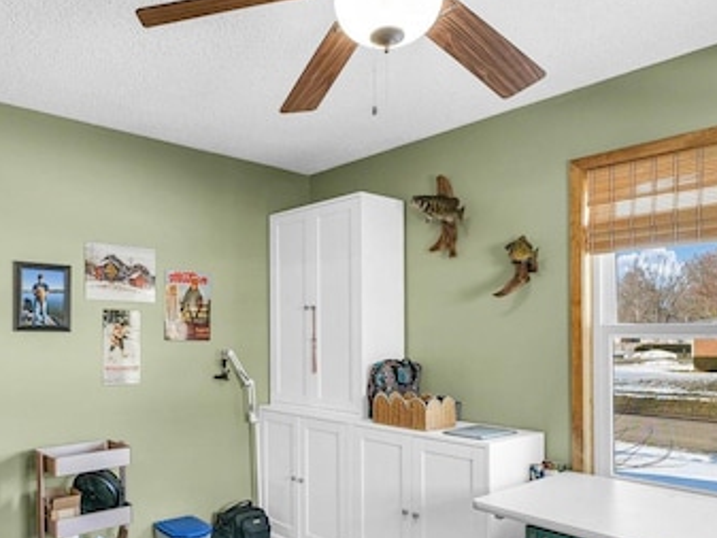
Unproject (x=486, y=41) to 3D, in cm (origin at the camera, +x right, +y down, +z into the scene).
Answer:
(36, -66, 198)

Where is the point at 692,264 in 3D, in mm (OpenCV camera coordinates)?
(1414, 4, 2930)

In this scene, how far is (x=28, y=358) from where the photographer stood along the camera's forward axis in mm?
2951

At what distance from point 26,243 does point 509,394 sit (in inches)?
104

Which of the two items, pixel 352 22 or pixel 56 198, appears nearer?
pixel 352 22

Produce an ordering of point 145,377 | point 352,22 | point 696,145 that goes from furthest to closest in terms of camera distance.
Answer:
point 145,377 > point 696,145 > point 352,22

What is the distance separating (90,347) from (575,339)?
2.49 metres

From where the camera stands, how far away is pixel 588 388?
3.04 metres

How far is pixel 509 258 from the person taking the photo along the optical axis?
133 inches

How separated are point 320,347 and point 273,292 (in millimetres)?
596

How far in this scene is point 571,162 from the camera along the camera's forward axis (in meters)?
3.22

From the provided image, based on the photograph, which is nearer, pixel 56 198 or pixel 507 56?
pixel 507 56

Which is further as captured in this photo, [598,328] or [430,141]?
[430,141]

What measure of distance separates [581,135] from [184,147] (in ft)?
7.25

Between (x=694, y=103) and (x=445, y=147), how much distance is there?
1.23m

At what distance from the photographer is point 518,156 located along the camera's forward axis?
3.43 meters

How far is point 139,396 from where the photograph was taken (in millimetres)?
3381

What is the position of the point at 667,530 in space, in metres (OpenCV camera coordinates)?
(1.02, 0.89, 2.16)

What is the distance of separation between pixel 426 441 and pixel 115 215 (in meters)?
2.10

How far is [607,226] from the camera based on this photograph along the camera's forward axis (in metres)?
3.10

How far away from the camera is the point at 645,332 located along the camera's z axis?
9.75 feet

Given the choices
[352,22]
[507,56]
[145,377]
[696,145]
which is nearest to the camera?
[352,22]

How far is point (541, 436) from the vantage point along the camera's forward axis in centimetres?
310
